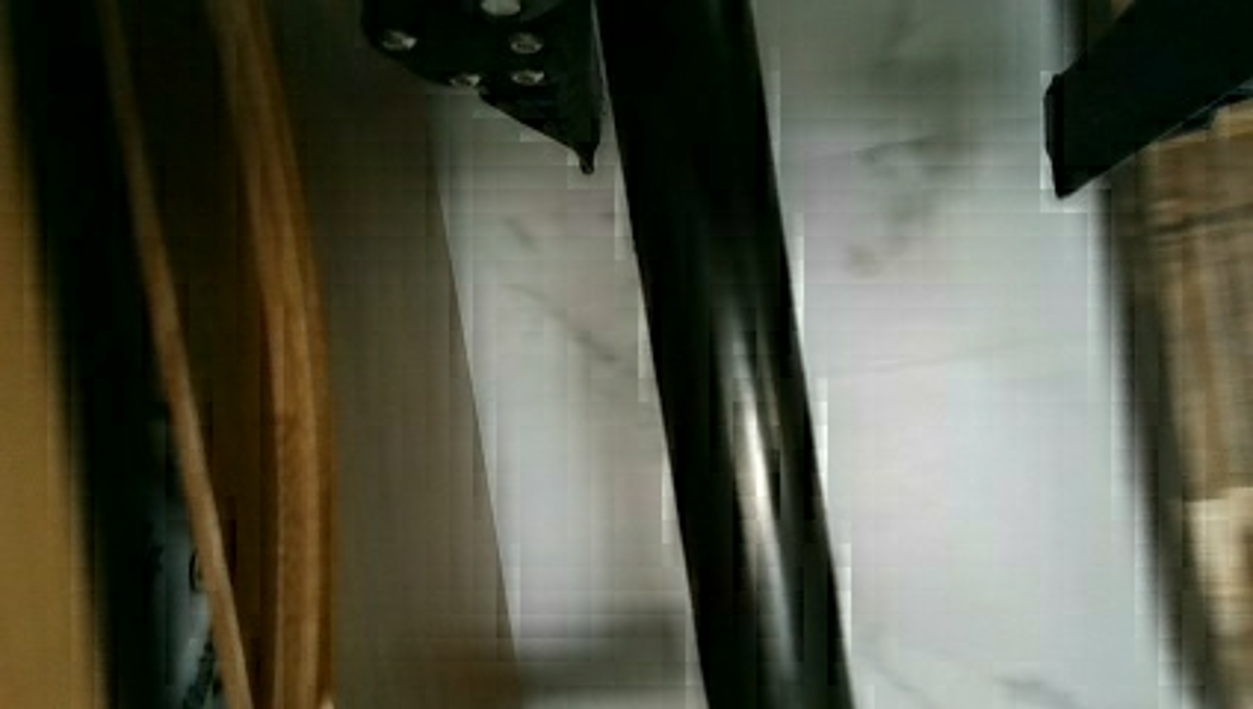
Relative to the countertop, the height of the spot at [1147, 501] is 0.000m.
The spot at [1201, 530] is 0.015m above the countertop.
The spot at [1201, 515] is 0.015m above the countertop.
